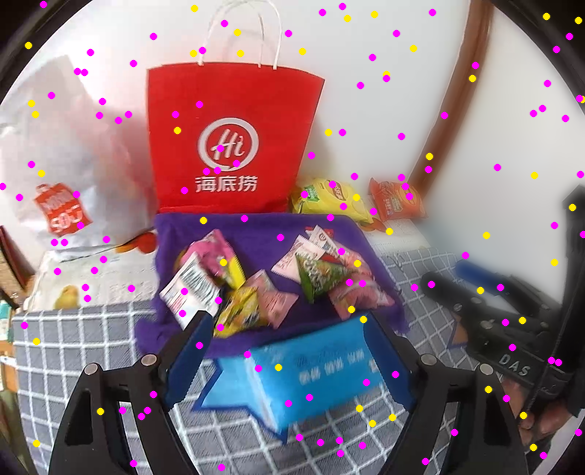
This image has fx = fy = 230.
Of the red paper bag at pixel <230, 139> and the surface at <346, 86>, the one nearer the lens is the red paper bag at pixel <230, 139>.
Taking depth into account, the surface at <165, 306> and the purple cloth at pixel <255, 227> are 20 centimetres apart.
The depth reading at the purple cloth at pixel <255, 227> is 38 centimetres.
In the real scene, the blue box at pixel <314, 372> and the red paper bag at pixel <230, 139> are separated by 30 centimetres, point to point.
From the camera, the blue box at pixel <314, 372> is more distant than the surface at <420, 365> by 13 centimetres.
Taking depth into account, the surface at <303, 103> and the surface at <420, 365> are 31 centimetres apart.
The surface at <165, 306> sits 23 centimetres from the camera.
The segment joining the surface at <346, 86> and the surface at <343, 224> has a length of 29 centimetres.
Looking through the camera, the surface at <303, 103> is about 25 centimetres away.
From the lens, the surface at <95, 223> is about 24 centimetres away.
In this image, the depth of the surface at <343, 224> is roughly 42 centimetres.
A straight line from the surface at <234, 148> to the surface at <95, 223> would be 24 centimetres long.
